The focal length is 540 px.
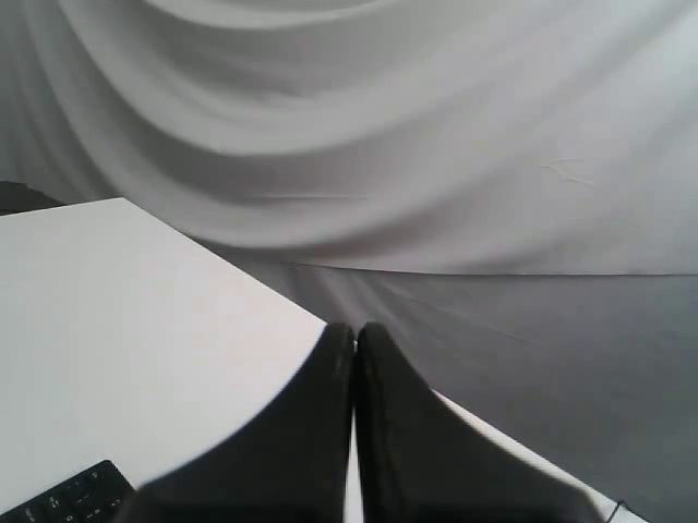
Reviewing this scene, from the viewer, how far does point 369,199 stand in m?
1.302

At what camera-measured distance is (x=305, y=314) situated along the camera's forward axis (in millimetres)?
856

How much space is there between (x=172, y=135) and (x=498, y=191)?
101.6 centimetres

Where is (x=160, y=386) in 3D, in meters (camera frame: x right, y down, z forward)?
(-0.227, 0.177, 0.653)

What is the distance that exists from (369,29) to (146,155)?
927 mm

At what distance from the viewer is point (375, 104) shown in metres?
1.219

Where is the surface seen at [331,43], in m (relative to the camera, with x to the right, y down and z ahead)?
(-0.041, -0.451, 1.238)

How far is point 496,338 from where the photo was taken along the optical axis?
122.3 cm

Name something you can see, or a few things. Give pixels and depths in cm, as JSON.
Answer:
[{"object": "keyboard", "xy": [69, 500], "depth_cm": 47.6}]

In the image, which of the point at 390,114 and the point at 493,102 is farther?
the point at 390,114

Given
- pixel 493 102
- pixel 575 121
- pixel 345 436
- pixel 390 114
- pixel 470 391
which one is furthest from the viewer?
pixel 470 391

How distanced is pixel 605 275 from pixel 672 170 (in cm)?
22.7

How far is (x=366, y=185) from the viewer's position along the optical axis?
129.5 cm

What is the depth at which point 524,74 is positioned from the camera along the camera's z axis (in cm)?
102.9

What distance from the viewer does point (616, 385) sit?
3.605 feet

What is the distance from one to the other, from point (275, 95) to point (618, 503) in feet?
3.763

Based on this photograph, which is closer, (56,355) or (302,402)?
(302,402)

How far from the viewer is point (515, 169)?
1.090 m
